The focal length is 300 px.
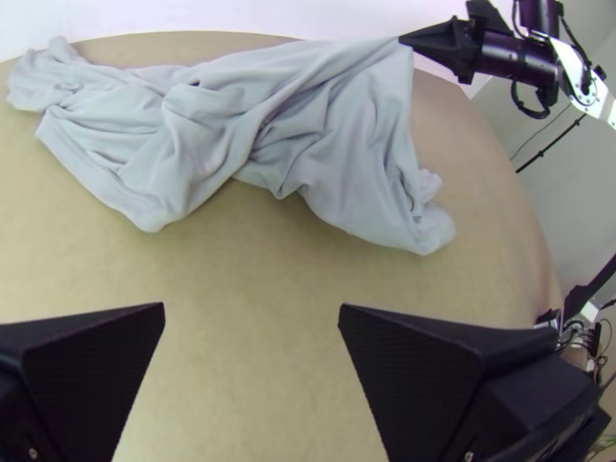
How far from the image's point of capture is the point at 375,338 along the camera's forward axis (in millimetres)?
86

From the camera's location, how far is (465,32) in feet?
0.770

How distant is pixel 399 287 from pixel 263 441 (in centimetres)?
21.2

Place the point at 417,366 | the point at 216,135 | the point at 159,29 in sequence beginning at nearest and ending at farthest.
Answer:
the point at 417,366
the point at 216,135
the point at 159,29

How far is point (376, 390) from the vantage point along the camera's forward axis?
0.270 ft

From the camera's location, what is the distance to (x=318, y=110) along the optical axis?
27.3 centimetres

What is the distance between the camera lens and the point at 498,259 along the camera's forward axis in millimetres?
448

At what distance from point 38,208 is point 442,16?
85.5cm

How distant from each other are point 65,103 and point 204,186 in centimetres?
20.3

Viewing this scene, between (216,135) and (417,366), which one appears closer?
(417,366)

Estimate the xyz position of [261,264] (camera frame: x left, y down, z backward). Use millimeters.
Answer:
(42, 30, -263)

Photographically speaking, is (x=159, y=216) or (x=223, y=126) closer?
(x=159, y=216)

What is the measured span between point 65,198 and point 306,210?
0.797ft

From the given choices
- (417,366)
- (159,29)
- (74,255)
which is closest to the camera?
(417,366)

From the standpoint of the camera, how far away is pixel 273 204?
11.60 inches

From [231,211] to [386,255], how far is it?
178 millimetres

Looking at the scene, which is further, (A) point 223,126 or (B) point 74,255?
(A) point 223,126

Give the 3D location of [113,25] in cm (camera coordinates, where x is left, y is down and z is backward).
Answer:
(28.0, -32.8, -29.9)

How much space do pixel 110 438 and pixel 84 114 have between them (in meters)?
0.309

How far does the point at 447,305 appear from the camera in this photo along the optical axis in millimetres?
345

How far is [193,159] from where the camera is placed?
236 millimetres

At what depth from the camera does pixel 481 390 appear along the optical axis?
0.043 metres

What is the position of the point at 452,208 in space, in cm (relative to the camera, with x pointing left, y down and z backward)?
(-23.2, -3.6, -43.3)
